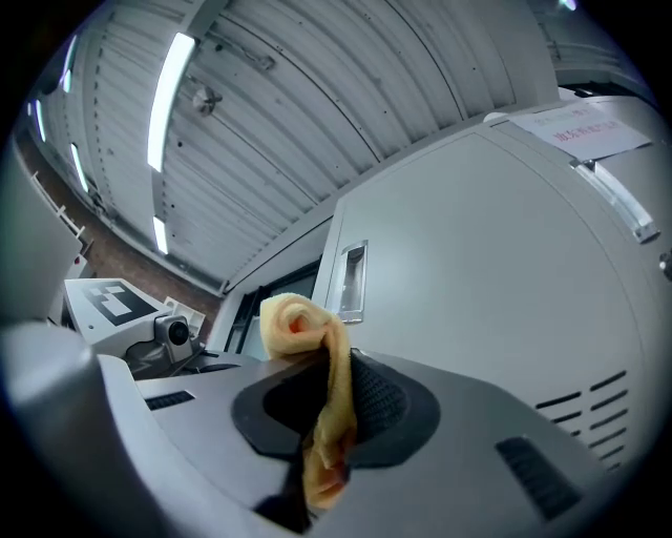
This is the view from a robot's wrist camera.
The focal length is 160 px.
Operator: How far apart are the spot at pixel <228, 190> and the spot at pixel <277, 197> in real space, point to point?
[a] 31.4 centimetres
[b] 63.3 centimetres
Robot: [b] 63.3 centimetres
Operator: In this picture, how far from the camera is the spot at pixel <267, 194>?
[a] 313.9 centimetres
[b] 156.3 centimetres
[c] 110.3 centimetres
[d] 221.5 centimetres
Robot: [b] 156.3 centimetres
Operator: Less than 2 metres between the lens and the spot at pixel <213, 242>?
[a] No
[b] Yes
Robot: [a] No
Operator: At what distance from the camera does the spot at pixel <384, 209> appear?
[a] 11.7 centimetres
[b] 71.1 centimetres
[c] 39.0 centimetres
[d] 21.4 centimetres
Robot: [d] 21.4 centimetres
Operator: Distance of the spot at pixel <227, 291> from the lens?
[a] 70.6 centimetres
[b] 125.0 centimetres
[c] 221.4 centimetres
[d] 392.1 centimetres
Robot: [d] 392.1 centimetres
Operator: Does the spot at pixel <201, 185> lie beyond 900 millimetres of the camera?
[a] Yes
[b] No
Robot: [a] Yes
